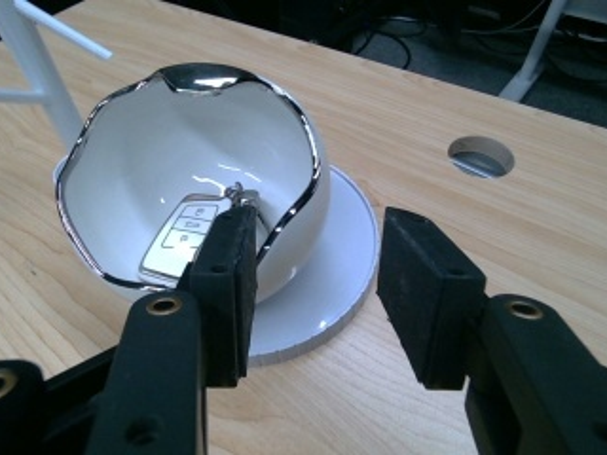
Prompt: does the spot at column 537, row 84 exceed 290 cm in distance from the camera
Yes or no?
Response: no

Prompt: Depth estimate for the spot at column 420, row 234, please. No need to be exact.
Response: approx. 9 cm

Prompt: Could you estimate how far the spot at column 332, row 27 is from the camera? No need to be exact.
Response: approx. 157 cm

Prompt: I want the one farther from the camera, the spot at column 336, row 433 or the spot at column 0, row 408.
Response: the spot at column 336, row 433

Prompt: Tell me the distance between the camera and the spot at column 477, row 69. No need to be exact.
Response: approx. 154 cm

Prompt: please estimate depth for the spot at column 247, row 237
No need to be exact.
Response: approx. 9 cm

